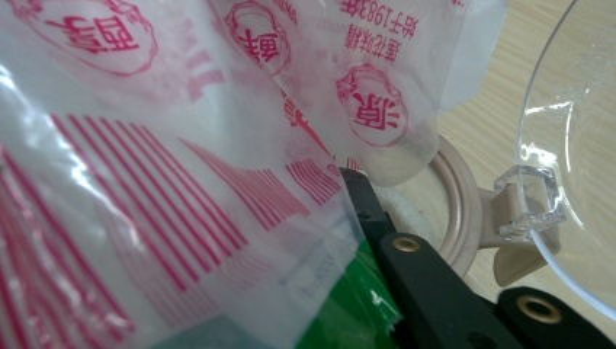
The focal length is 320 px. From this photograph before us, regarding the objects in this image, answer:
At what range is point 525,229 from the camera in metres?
0.096

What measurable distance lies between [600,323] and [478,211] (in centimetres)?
13.9

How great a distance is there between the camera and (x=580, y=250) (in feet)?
0.572

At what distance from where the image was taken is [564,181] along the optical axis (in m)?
0.194

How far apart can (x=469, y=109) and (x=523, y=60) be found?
0.221ft

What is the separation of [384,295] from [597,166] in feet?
0.706

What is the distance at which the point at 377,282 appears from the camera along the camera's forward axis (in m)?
0.065

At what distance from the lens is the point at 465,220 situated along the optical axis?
0.284 feet

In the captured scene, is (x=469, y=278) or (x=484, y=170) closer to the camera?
(x=469, y=278)

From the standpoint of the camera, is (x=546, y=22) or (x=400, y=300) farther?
(x=546, y=22)

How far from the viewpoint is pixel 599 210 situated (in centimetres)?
18.3

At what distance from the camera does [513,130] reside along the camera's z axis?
0.711 feet

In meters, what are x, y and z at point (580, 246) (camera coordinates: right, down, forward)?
(0.153, 0.040, 0.175)

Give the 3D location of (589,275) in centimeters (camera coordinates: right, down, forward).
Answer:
(15.2, 5.4, 16.8)

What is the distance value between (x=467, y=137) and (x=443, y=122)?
0.74 inches

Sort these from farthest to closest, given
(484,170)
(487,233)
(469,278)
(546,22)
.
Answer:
1. (546,22)
2. (484,170)
3. (469,278)
4. (487,233)

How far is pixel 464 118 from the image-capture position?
22.6 cm
